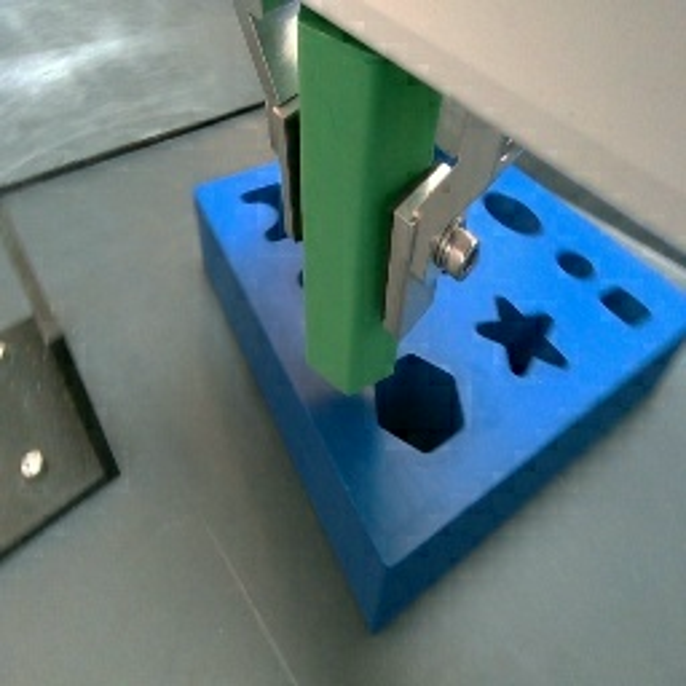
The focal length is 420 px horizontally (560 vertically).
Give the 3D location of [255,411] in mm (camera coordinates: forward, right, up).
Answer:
(243, -46, -30)

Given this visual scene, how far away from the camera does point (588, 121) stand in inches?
2.45

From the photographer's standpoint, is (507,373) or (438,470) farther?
(507,373)

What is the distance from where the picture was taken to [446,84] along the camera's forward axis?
0.074m

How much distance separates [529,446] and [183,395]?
0.186 metres

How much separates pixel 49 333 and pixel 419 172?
0.166 m

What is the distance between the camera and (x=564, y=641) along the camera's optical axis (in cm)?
18.1

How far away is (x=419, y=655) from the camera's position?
17.6 centimetres

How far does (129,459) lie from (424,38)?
0.212m

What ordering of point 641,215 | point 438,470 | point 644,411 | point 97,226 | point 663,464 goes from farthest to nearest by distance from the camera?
point 97,226 → point 644,411 → point 663,464 → point 438,470 → point 641,215

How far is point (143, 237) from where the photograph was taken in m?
0.333

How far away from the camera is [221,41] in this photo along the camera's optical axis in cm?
46.6

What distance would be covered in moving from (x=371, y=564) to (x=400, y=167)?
108 millimetres

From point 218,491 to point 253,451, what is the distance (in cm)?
2.4

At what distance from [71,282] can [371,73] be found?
284mm

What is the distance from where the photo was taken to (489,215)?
0.920 feet

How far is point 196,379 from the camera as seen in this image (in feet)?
0.834

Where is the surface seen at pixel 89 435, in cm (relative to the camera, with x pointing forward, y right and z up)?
(19.2, -11.4, -3.2)

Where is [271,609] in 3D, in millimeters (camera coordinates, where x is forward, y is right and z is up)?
(183, -28, -88)

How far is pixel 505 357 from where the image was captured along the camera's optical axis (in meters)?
0.207

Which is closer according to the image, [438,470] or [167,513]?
[438,470]

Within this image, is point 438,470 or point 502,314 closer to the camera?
point 438,470

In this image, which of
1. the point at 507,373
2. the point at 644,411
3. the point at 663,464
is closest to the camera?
the point at 507,373
